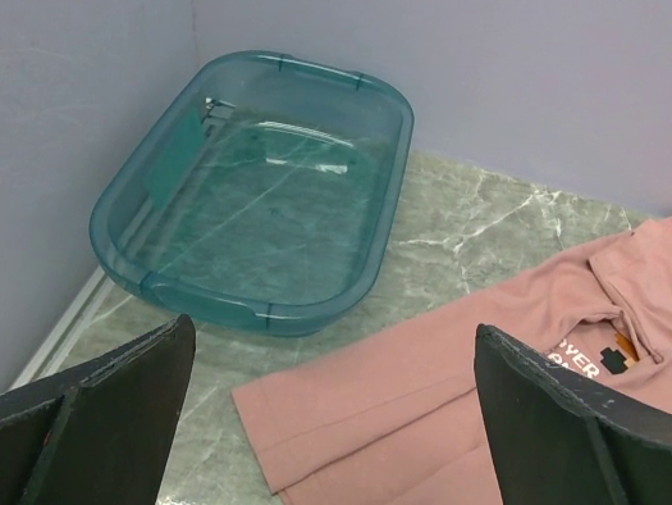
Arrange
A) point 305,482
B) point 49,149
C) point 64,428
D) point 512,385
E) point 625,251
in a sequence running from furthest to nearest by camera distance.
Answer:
point 625,251
point 49,149
point 305,482
point 512,385
point 64,428

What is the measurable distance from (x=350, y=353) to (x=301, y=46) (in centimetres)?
37.9

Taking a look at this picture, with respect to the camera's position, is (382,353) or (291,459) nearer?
(291,459)

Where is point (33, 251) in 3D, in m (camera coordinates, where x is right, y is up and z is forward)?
(-0.256, 0.000, 0.431)

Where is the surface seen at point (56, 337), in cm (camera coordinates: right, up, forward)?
(-24.9, -7.6, 45.0)

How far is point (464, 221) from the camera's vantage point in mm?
596

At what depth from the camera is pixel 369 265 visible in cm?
43.2

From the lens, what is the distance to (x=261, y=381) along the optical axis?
43.7cm

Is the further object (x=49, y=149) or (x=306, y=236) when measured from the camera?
(x=306, y=236)

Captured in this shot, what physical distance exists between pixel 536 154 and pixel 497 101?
91 mm

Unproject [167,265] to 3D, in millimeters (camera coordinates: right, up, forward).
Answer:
(-168, -14, 504)

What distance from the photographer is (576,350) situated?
49.7 centimetres

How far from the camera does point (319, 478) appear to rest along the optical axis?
39.0cm

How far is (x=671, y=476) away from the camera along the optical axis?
54 mm

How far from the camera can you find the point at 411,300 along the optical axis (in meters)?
0.512

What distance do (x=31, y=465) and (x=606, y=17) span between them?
601 mm

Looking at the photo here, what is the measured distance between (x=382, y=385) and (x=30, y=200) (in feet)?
1.094

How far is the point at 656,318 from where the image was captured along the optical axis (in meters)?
0.534

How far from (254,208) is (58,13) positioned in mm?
249

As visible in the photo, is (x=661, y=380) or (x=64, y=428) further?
(x=661, y=380)

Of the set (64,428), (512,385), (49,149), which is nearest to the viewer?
(64,428)

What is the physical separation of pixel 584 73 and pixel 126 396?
594 mm

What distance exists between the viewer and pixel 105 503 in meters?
0.097
